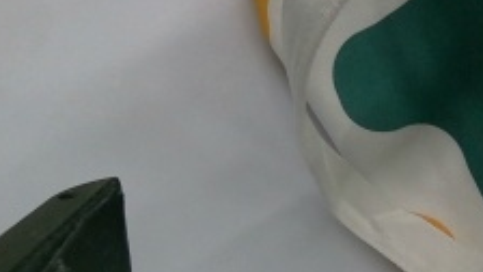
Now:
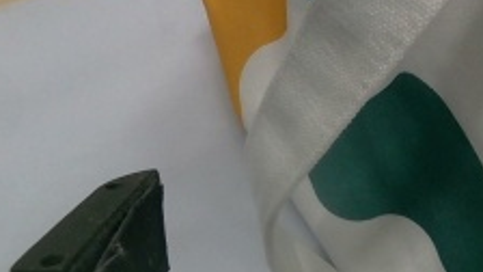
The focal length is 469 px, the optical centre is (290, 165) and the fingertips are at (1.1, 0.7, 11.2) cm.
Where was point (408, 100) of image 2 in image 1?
out of view
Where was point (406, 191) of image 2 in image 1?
[435, 96]
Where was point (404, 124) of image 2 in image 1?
[436, 24]
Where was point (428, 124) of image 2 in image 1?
[461, 15]
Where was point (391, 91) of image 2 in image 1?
out of view
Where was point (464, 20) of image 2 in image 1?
out of view
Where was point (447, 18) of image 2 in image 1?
out of view
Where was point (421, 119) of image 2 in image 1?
[454, 13]
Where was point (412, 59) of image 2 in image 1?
out of view
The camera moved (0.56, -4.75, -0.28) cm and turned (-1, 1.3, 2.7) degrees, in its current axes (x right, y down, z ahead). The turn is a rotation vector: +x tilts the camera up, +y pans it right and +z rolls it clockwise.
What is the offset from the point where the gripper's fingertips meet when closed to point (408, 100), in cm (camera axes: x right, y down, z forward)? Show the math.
Match in image 1: out of view, so can't triangulate
Depth ≈ 18.6 cm
Right of the camera = (x - centre x) * depth / focal length = (408 - 290) * 18.6 / 469 = 4.7 cm
Down from the camera = (y - centre y) * depth / focal length = (100 - 165) * 18.6 / 469 = -2.6 cm
From the fingertips = (right, down, depth) - fingertips = (4.7, -2.6, 18.6) - (1.1, 0.7, 11.2) = (3.6, -3.3, 7.4) cm
Between the fingers? no
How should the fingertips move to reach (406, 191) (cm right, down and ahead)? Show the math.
Match in image 1: (435, 96)
Lens distortion: small
Corrected for the turn = (435, 96) rotated by (1, -1.3, -2.7) degrees = (420, 82)
Parallax in y = 82 - 191 = -109 px
Pixels from centre = 82 - 165 = -83 px
Depth = (focal length * move down - pixels from centre * move ahead) / parallax = (469 * (-4.75) - (-83) * (-0.28)) / (-109) = (-2227.75 - 23.24) / (-109) = -2250.99 / (-109) = 20.7 cm
Right of the camera = (x - centre x) * depth / focal length = (406 - 290) * 20.7 / 469 = 5.1 cm
Down from the camera = (y - centre y) * depth / focal length = (191 - 165) * 20.7 / 469 = 1.1 cm
From the fingertips = (right, down, depth) - fingertips = (5.1, 1.1, 20.7) - (1.1, 0.7, 11.2) = (4.0, 0.4, 9.5) cm
Between the fingers? no
